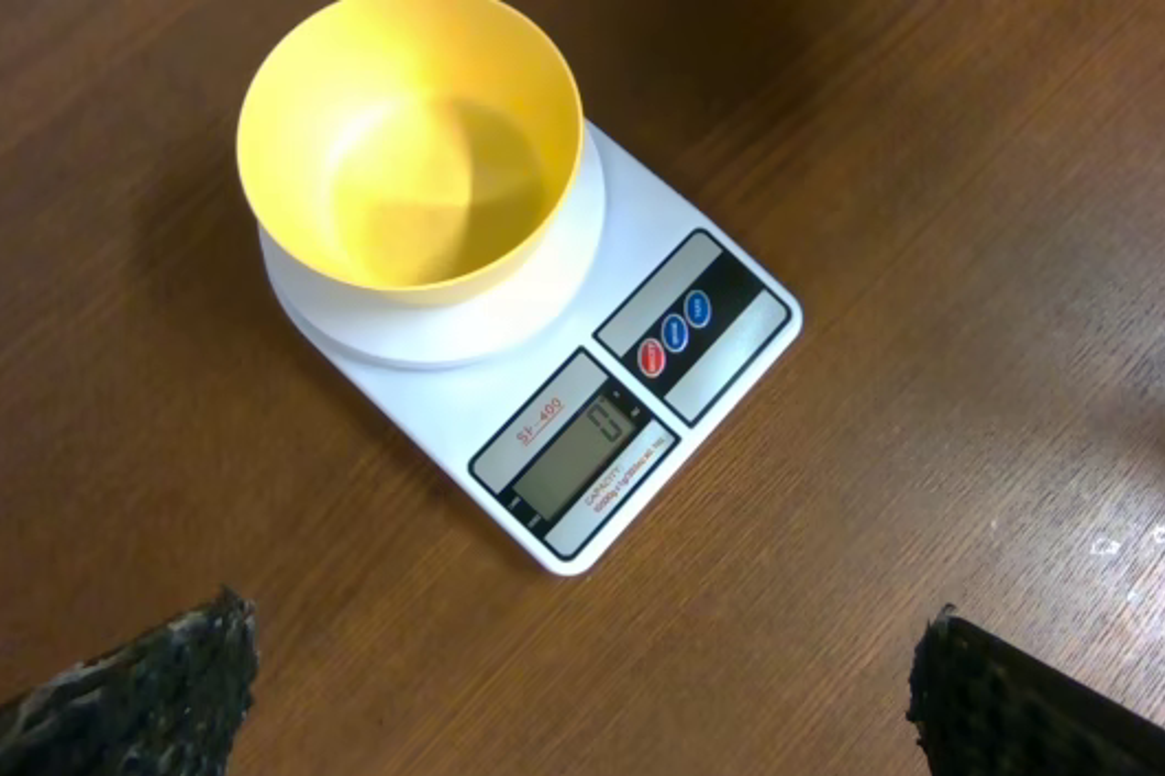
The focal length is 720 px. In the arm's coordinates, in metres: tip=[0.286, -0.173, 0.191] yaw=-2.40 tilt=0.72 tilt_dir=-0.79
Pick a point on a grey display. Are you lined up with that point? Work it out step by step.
Grey display: pixel (601, 429)
Where the gripper would land, going straight down: (605, 611)
Offset right in the picture ≈ -0.002 m
Offset up in the picture ≈ 0.071 m
Picture right, in the arm's axes = (cos(yaw), sin(yaw)) = (cos(-2.40), sin(-2.40)) = (-0.737, -0.675)
Picture up, in the arm's axes = (-sin(yaw), cos(yaw)) = (0.675, -0.737)
Move = offset right × picture right + offset up × picture up = -0.002 × (-0.737, -0.675) + 0.071 × (0.675, -0.737) = (0.049, -0.051) m
New position = tip + move = (0.286, -0.173) + (0.049, -0.051) = (0.335, -0.224) m
Distance to move = √(0.049² + (-0.051)²) = 0.071 m
Lined up (within 0.02 m)? 0.071 ≥ 0.02, so no
